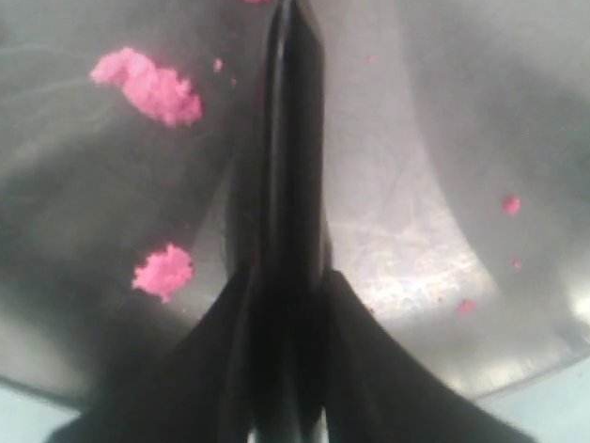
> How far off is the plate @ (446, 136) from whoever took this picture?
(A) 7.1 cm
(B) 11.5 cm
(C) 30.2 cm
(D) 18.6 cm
(B)
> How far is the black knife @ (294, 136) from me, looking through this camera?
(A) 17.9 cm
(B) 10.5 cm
(B)
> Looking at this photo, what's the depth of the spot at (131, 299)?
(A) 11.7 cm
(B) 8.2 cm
(A)
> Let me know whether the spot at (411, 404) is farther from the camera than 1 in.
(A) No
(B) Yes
(B)
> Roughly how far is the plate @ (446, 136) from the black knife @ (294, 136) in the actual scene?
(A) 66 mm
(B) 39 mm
(B)
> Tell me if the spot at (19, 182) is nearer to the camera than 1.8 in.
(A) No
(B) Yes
(A)
